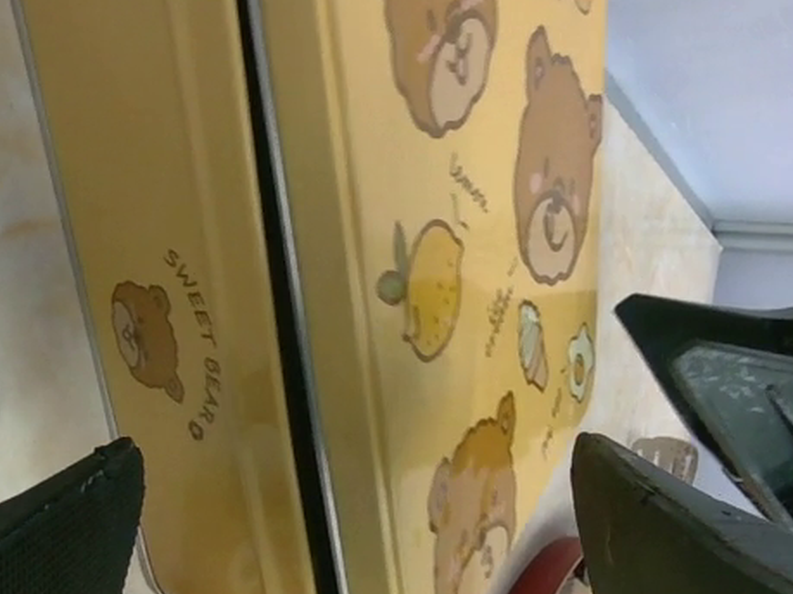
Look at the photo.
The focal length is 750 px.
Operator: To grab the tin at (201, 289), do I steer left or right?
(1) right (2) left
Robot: 2
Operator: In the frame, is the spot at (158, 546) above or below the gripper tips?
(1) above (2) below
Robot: 2
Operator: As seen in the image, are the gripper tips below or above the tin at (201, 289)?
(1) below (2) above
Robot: 1
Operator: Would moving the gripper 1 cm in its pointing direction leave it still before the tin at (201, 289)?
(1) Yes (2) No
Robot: 1
